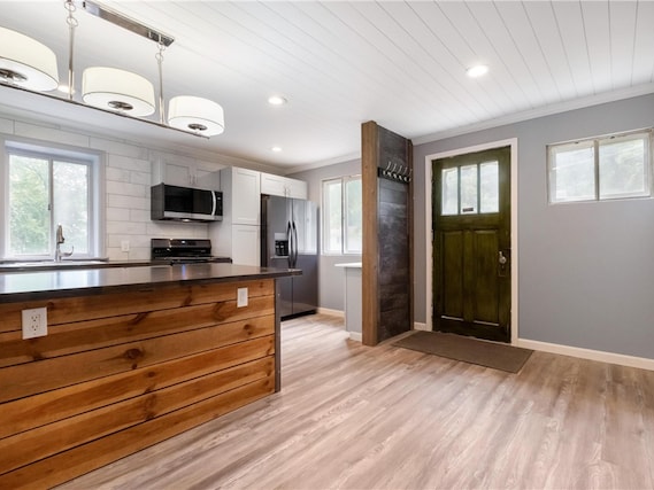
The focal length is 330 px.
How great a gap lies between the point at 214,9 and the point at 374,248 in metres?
2.53

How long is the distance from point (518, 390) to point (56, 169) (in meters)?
5.13

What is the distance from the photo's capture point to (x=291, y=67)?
8.36 ft

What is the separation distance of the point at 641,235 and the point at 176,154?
533 cm

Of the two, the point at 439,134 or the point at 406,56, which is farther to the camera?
the point at 439,134

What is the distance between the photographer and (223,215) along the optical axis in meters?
4.66

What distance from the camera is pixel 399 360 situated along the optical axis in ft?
10.5

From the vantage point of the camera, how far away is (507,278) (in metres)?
3.63

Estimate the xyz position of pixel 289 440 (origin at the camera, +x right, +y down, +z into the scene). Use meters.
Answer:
(-0.22, 1.14, 1.90)

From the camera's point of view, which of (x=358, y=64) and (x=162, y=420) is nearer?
(x=162, y=420)

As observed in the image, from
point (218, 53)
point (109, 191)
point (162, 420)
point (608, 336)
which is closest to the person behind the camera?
point (162, 420)

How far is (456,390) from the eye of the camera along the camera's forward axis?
8.29 ft

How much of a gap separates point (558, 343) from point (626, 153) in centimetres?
195

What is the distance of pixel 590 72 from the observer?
2668mm

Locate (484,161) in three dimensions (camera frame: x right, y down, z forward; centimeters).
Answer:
(185, -98, 380)

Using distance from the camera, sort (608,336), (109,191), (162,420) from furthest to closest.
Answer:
(109,191), (608,336), (162,420)

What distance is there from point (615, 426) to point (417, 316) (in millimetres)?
2400

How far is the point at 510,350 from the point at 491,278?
2.62 ft

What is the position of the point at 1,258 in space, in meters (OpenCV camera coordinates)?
(-3.23, 0.14, 3.27)

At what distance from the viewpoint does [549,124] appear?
3.36 metres

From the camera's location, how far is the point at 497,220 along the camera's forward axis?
146 inches

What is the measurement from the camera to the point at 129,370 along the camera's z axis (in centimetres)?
180

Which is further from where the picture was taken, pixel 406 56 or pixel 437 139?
pixel 437 139
